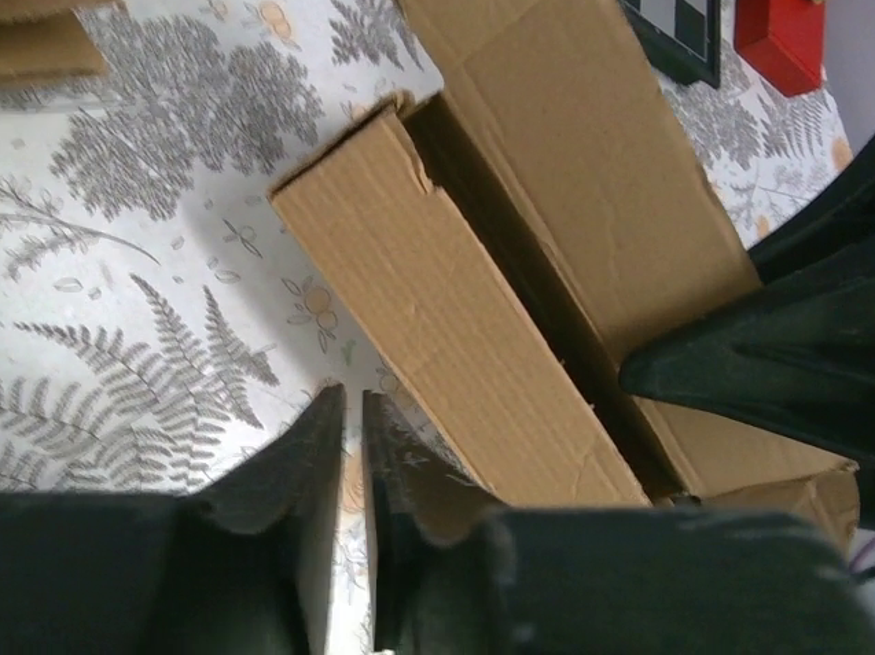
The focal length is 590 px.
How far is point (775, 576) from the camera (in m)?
0.03
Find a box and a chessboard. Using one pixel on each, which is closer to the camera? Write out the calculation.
Box: pixel (506, 219), depth ~ 19.6 cm
Chessboard: pixel (660, 22), depth ~ 38.4 cm
Comparison: 19.6 < 38.4
Answer: box
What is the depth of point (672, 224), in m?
0.17
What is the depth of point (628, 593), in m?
0.03
